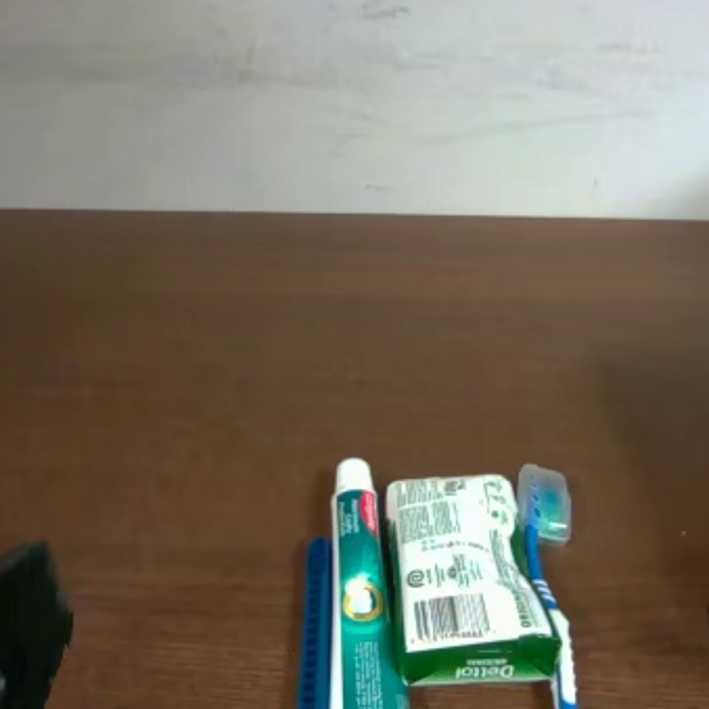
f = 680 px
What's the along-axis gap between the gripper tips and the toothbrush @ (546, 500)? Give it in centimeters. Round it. 18 centimeters.
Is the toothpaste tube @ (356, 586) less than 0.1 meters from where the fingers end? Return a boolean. False
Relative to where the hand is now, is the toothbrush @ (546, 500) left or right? Right.
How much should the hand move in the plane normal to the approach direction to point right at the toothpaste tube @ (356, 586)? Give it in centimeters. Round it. 2 centimeters left, then 13 centimeters down.
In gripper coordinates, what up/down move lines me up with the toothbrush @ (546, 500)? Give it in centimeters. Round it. 13 centimeters down.
